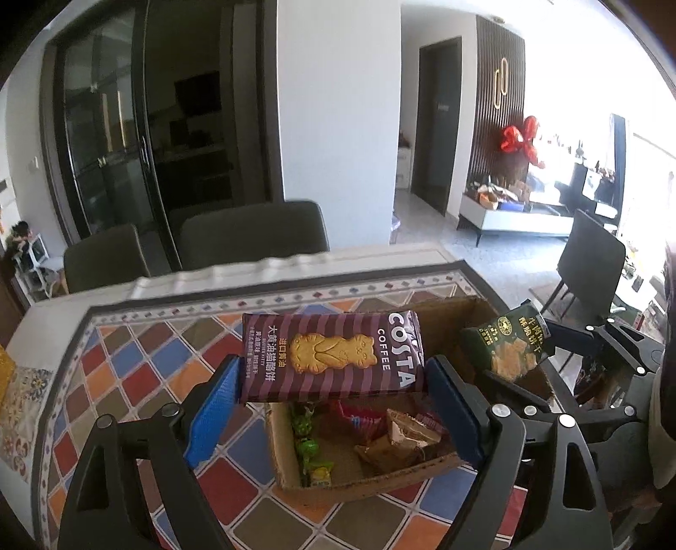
Q1. Can you tell how far point (323, 271) is from the camera, in centimeters? Answer in a sentence.
A1. It's about 55.3 centimetres away.

Q2. Which has more distance from the camera: point (270, 374) or point (333, 290)? Answer in a sentence.
A2. Point (333, 290) is farther.

Q3. So how far away from us is point (325, 348) in this picture, in centimeters? Tell me briefly.
A3. Estimated at 11.2 centimetres.

Q4. What's the depth to point (310, 170), in centimeters? Answer in a sentence.
A4. The depth is 117.8 centimetres.

Q5. what is distance of point (208, 147) to the camera
Answer in centimeters. Answer in a sentence.
A5. Its depth is about 248.2 centimetres.

Q6. Now find how far point (208, 147) is from point (333, 290). Answer in centimeters. Tell me briefly.
A6. 298.2 centimetres

Q7. Give me the direct distance from point (323, 271) to point (325, 348). Answer in centimeters. Answer in a sentence.
A7. That's roughly 44.6 centimetres.

